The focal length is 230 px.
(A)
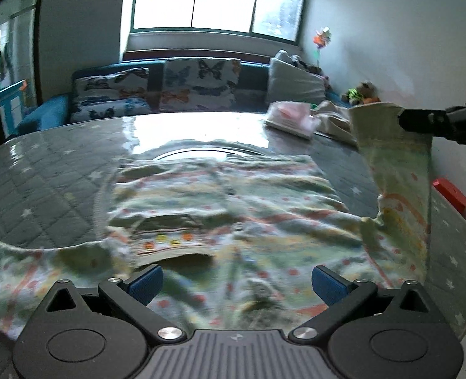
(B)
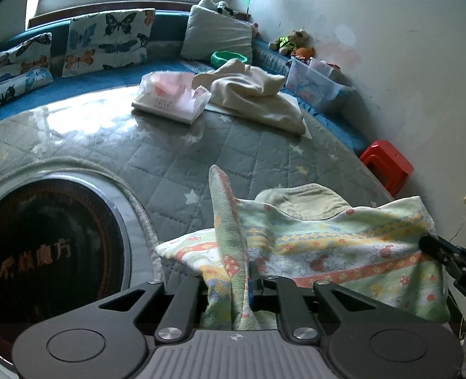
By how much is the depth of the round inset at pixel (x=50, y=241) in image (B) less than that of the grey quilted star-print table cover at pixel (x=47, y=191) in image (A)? 3.6 in
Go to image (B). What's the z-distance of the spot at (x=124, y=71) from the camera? 48.8 in
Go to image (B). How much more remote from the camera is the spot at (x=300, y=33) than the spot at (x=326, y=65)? 9.8 in
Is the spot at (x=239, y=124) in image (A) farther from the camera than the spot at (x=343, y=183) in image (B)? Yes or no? yes
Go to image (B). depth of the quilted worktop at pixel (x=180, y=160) 12.4 in
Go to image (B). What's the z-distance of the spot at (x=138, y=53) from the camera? 52.3 in
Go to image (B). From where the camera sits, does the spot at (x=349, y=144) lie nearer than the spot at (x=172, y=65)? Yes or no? yes
